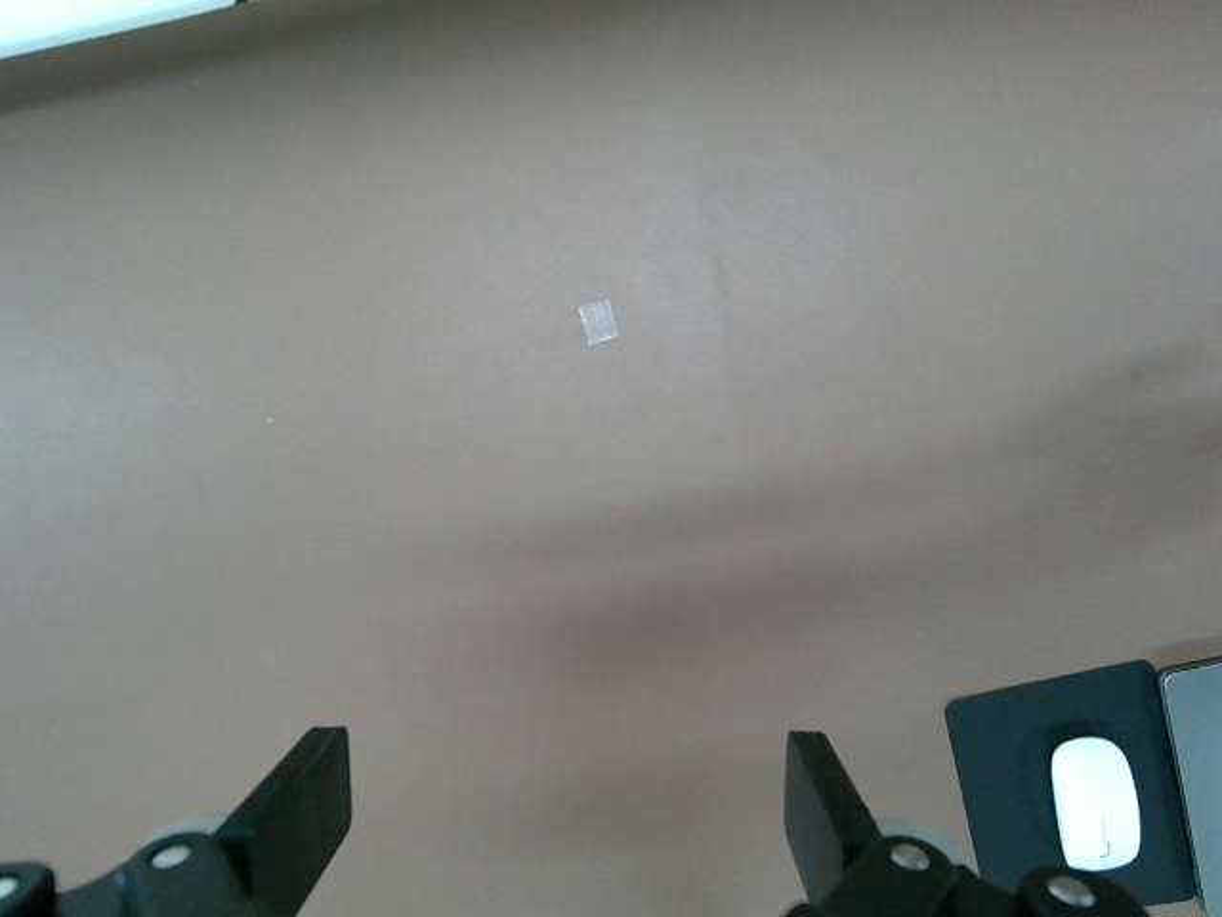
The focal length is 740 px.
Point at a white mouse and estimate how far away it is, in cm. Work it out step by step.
Location: (1096, 801)
Edges: (1054, 808), (1136, 798)
Apparent size = sqrt((1136 - 1054)^2 + (808 - 798)^2) = 83 px
Physical size ≈ 6.2 cm
Distance from the camera = focal length * physical size / apparent size = 740 * 6.2 / 83 = 55.3 cm
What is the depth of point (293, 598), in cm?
61.8
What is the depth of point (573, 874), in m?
0.63
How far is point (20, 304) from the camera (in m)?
0.60
